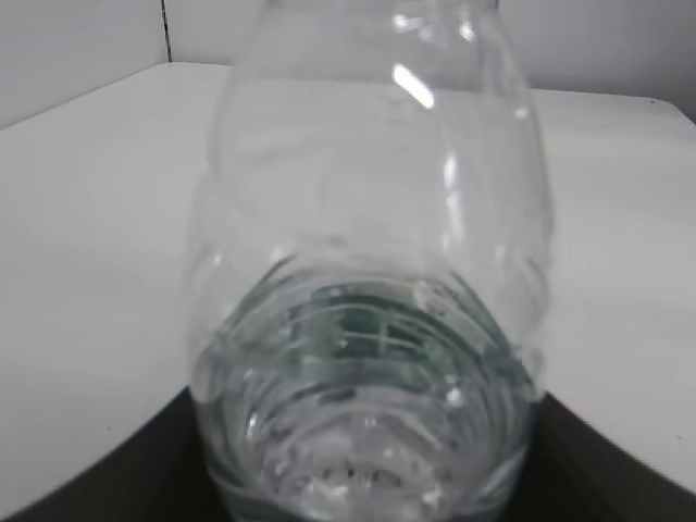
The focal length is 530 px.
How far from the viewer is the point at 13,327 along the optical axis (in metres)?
0.240

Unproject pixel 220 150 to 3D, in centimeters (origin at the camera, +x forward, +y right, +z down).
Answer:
(41.0, -9.8, -7.1)

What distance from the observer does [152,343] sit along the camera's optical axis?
23.5cm

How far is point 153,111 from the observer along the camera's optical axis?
0.497 metres

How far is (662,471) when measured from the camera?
0.187 meters

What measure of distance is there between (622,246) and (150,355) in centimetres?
26.3

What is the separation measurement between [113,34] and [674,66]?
0.575 m

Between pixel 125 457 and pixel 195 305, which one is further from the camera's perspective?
pixel 195 305

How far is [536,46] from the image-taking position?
573 mm

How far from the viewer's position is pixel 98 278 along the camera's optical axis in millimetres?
274

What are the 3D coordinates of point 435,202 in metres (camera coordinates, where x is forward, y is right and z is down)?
(0.357, 0.058, -0.027)

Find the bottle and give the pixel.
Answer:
(370,327)

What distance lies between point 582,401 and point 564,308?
0.201 ft

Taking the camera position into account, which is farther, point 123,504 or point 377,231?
point 377,231

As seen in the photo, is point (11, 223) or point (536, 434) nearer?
point (536, 434)

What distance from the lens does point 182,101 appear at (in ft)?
1.717

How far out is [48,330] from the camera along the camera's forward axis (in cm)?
24.0

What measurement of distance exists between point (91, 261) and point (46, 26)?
314 mm
